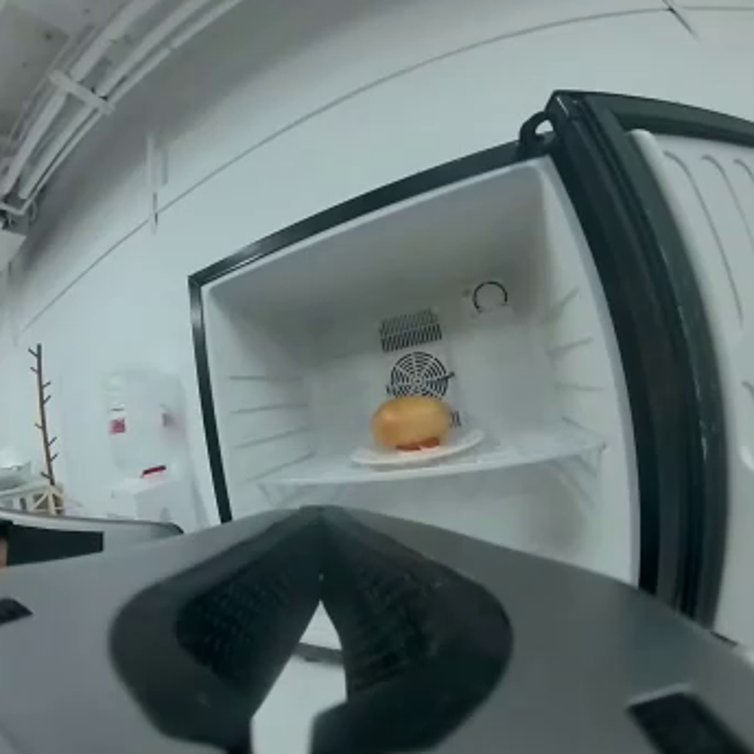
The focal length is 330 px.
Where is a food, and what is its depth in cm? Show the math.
Pixel: (414, 420)
Edges: (372, 422), (451, 422)
Apparent size = 451 - 372 = 79 px
Real size: about 8.9 cm
Distance = focal length * real size / apparent size = 330 * 8.9 / 79 = 37.2 cm
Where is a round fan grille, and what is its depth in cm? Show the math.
Pixel: (418, 374)
Edges: (390, 374), (451, 374)
Apparent size = 451 - 390 = 61 px
Real size: about 8.6 cm
Distance = focal length * real size / apparent size = 330 * 8.6 / 61 = 46.5 cm
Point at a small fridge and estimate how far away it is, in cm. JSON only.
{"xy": [619, 291], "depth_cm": 18.2}
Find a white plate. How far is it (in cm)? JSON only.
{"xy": [381, 460], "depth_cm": 33.8}
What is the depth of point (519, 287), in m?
0.399
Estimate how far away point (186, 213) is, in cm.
140.4
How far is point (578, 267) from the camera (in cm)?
21.6
